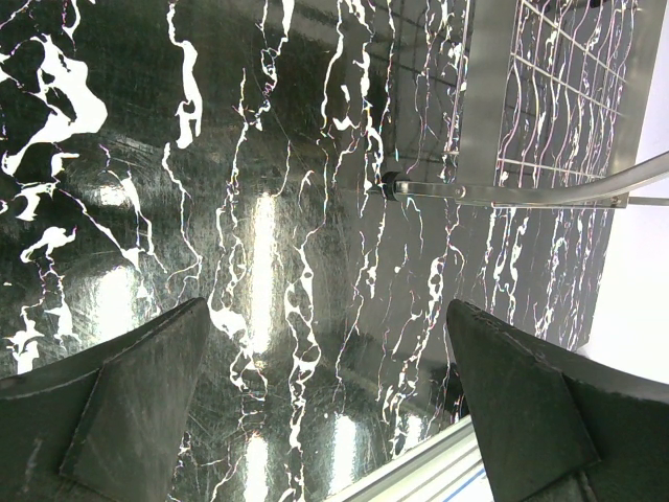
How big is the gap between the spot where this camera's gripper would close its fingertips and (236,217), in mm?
115

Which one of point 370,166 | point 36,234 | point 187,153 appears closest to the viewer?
point 36,234

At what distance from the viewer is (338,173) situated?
286mm

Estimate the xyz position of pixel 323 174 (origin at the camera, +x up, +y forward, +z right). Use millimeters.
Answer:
(55, 277, -9)

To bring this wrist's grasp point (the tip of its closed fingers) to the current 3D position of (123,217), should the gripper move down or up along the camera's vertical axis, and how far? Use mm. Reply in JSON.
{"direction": "up", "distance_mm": 38}

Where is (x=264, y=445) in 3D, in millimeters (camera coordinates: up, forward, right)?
(-135, 287, -50)

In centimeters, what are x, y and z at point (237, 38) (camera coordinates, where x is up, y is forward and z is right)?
(11.8, 22.0, -5.3)

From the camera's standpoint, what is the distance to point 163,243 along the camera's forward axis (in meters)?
0.214

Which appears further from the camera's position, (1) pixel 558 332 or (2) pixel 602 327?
(2) pixel 602 327

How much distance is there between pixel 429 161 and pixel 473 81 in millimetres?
84

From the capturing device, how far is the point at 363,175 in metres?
0.303

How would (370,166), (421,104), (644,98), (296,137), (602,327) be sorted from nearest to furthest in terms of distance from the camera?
(296,137)
(370,166)
(421,104)
(644,98)
(602,327)

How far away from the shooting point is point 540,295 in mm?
587

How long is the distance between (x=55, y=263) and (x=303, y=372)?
17.6cm

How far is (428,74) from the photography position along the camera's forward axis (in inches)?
13.04

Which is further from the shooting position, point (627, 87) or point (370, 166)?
point (627, 87)

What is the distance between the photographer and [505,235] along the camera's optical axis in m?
0.476

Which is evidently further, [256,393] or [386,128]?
[386,128]

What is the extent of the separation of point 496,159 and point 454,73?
0.409 ft

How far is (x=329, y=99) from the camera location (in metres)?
0.269

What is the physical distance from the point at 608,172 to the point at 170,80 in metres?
0.564

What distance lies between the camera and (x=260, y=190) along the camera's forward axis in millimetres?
248

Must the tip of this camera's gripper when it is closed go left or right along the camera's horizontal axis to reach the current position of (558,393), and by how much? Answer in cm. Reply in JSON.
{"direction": "right", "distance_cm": 4.4}

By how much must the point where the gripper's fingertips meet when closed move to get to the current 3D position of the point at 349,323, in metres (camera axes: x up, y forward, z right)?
(-0.035, 0.174, 0.013)

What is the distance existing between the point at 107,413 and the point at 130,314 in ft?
0.466

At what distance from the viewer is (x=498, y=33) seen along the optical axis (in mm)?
262

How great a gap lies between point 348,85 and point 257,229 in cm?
11.8
